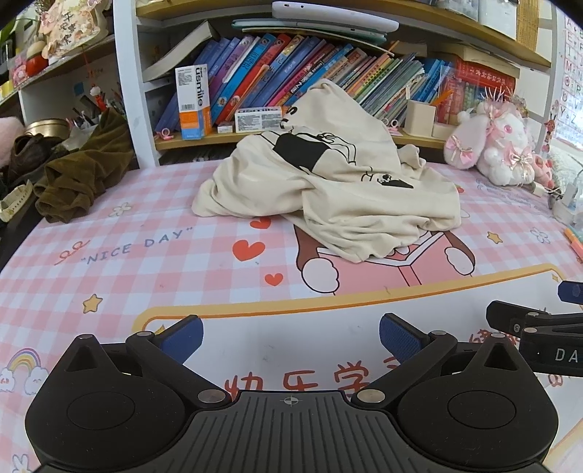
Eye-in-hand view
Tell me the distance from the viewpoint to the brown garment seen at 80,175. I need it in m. around 0.33 m
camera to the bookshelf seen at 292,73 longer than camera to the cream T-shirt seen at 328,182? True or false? true
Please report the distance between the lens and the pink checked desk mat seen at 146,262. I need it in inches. around 10 in
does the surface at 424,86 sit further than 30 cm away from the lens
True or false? true
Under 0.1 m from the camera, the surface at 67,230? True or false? false
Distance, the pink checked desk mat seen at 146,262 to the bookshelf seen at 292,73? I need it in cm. around 43 cm
